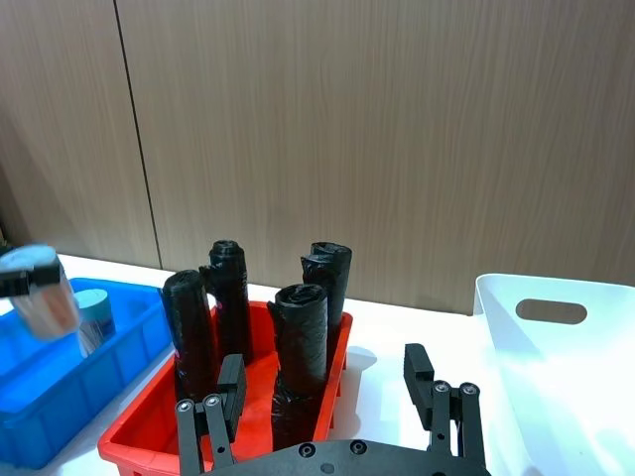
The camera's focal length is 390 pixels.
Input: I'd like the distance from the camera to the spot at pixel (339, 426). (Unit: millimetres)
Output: Roughly 417 mm.
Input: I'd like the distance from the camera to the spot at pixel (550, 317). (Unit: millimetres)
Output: Roughly 571 mm.
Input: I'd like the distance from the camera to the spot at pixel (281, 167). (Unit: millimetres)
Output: Roughly 618 mm.
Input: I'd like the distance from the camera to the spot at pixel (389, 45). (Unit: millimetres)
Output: Roughly 510 mm.
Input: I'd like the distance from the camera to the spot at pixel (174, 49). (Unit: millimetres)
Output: Roughly 603 mm.
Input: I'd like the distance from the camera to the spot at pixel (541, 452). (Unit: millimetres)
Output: Roughly 386 mm.
